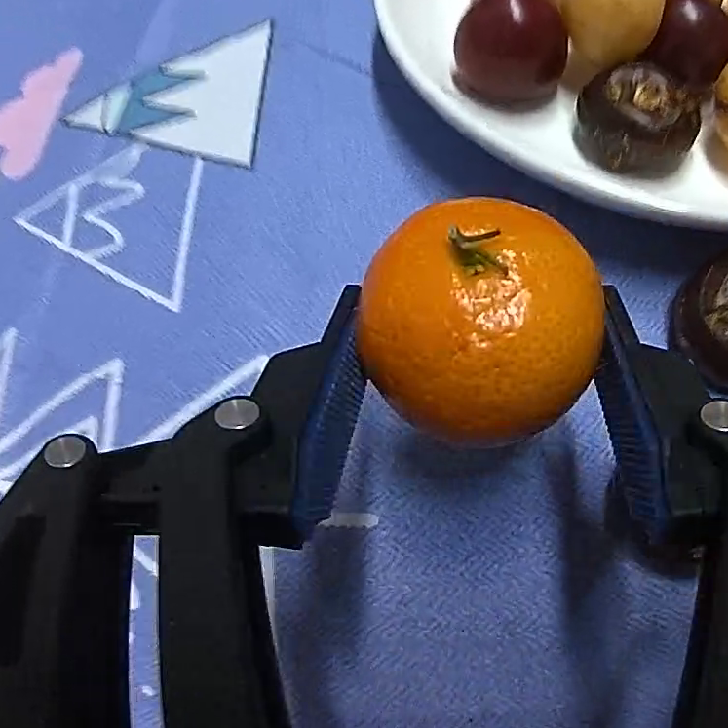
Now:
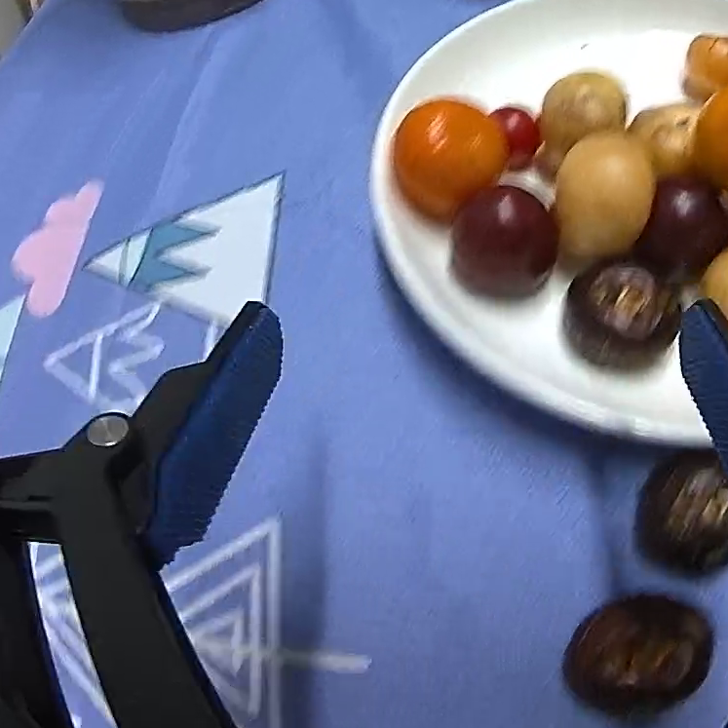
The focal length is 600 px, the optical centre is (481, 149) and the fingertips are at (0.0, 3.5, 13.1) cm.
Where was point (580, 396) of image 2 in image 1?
[607, 181]
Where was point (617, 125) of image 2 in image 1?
out of view
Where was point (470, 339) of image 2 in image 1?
[484, 127]
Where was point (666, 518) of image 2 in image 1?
[707, 320]
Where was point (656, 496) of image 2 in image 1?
[692, 303]
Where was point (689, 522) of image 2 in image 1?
out of view
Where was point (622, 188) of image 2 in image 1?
out of view
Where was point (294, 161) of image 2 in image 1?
[284, 9]
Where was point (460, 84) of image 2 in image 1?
out of view
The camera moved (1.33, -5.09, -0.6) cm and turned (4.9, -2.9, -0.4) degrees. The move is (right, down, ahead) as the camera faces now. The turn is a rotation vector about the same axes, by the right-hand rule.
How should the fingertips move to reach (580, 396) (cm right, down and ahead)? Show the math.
Match in image 1: (607, 181)
Lens distortion: too large to triangulate
Estimated depth ≈ 17.8 cm
Right of the camera ≈ 3.1 cm
Down from the camera ≈ 7.9 cm
Offset = (right, down, depth) − fingertips = (3.1, 7.9, 17.8) − (0.0, 3.5, 13.1) = (3.1, 4.4, 4.7) cm
Would closing now pinch that exact spot? no
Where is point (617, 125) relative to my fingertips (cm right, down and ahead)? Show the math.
Match in image 1: out of view, so can't triangulate
Estimated depth ≈ 23.6 cm
Right of the camera = (x − centre x) × depth ÷ focal length = (617 − 481) × 23.6 ÷ 600 = 5.3 cm
Down from the camera = (y − centre y) × depth ÷ focal length = (125 − 149) × 23.6 ÷ 600 = -0.9 cm
Offset = (right, down, depth) − fingertips = (5.3, -0.9, 23.6) − (0.0, 3.5, 13.1) = (5.3, -4.4, 10.5) cm
Would closing now pinch that exact spot? no
